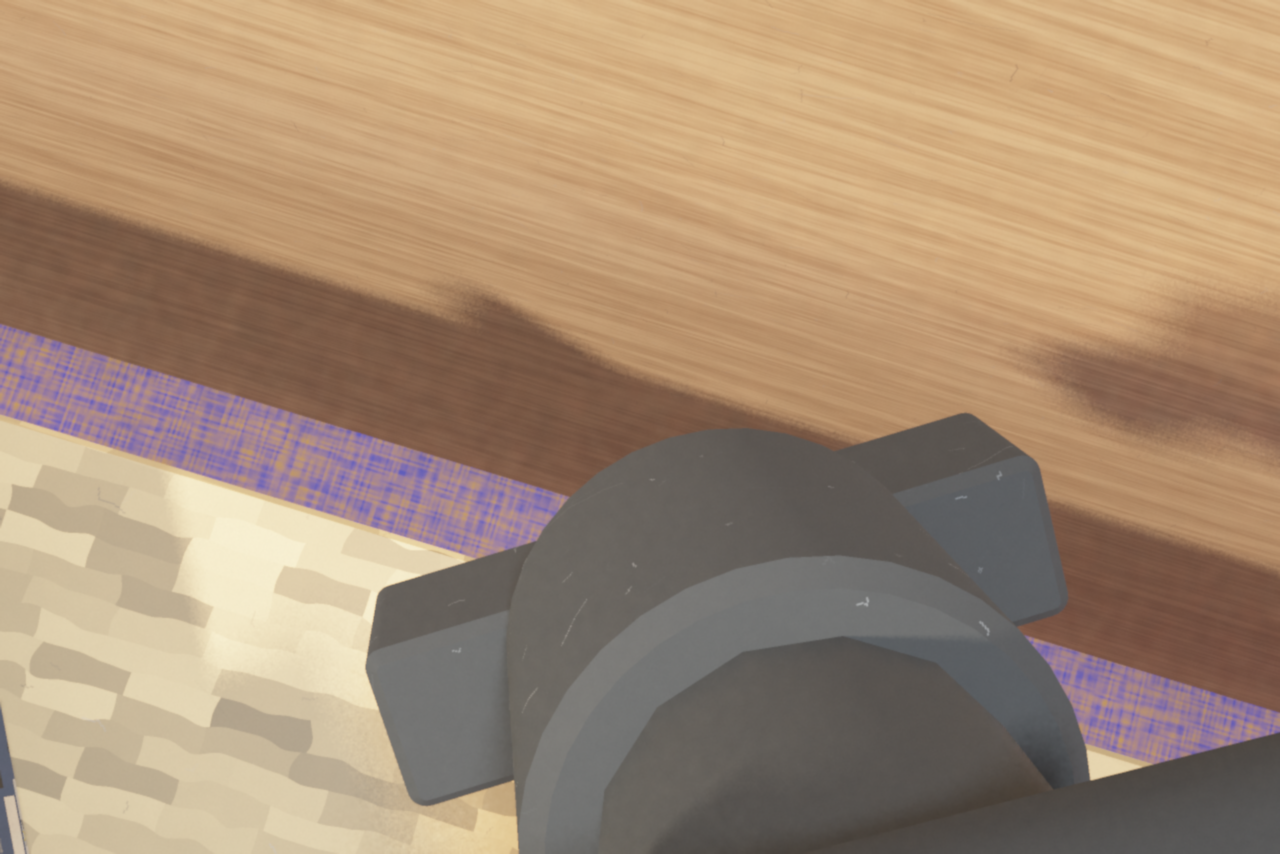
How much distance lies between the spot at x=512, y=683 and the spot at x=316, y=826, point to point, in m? 0.297 metres
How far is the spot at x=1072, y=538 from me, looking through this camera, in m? 0.844 metres
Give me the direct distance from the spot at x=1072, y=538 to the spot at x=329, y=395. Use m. 0.524 metres
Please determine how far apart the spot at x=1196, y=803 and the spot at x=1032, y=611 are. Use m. 0.146 metres
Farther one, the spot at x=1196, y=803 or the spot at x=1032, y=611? The spot at x=1032, y=611
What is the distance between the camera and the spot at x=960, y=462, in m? 0.268 metres
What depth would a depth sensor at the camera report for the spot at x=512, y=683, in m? 0.231 metres
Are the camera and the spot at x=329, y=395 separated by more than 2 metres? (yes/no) No
